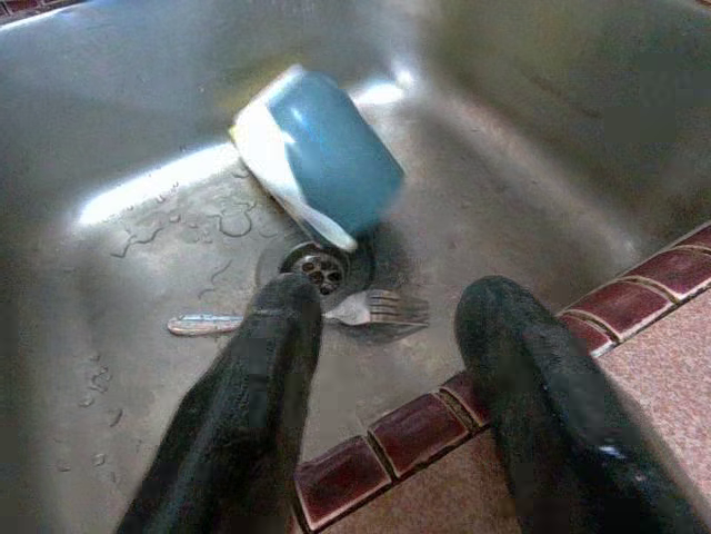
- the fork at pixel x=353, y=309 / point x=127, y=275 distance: 7.0 inches
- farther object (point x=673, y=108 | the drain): The drain
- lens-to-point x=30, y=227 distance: 12.2 inches
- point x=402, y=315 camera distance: 12.1 inches
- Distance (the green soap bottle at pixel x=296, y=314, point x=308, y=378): Green soap bottle not found
